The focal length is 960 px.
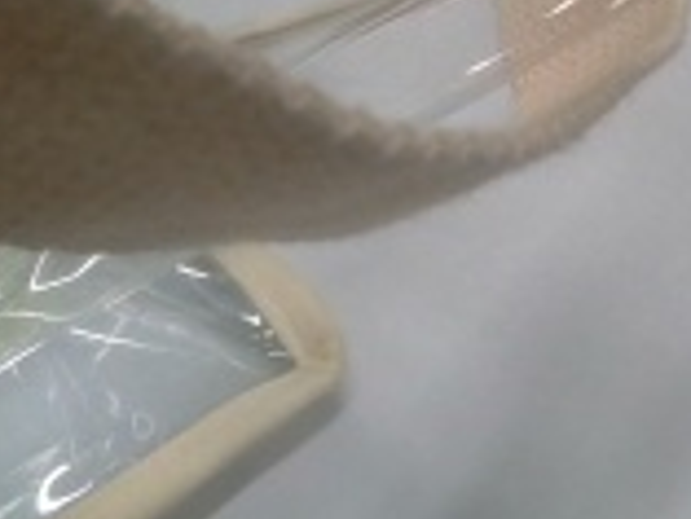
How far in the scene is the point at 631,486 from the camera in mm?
194

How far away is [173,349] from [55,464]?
1.27 inches

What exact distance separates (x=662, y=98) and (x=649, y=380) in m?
0.11

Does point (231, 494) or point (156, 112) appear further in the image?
point (231, 494)

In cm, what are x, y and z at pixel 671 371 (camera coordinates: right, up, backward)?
(7.0, -2.4, -21.8)

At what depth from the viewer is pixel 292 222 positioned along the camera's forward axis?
0.06 metres

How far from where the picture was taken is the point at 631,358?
0.22 metres

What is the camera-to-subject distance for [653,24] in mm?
115

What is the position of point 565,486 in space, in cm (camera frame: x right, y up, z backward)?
(4.1, -4.3, -19.0)

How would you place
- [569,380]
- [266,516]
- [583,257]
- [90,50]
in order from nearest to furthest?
[90,50], [266,516], [569,380], [583,257]

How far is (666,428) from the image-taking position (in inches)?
8.13

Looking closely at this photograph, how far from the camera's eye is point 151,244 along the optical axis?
0.06 metres

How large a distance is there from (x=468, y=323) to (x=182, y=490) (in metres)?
0.08

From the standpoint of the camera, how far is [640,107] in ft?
0.94

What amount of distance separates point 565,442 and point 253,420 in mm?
66

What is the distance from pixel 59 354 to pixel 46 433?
0.02 metres

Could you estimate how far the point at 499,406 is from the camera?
0.20 meters

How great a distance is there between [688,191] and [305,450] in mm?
140

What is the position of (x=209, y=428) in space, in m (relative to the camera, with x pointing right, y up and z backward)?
(-0.024, -0.029, -0.166)

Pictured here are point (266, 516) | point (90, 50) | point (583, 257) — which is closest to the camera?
point (90, 50)

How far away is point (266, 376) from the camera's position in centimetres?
18.1

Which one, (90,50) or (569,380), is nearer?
(90,50)
